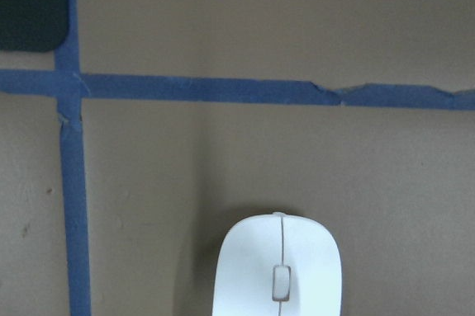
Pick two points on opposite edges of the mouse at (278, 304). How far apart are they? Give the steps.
True size ≈ 5.6 cm
Edges: (213, 299), (339, 310)
Size in pixels = sqrt((339 - 213)^2 + (310 - 299)^2) = 126 px
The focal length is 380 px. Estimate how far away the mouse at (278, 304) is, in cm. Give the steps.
Distance = focal length * true size / size in pixels = 380 * 5.6 / 126 = 16.9 cm
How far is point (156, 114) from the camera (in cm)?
16.3
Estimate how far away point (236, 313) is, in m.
0.163
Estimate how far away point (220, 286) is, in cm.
16.2
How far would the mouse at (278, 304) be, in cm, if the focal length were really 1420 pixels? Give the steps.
Distance = focal length * true size / size in pixels = 1420 * 5.6 / 126 = 63.1 cm
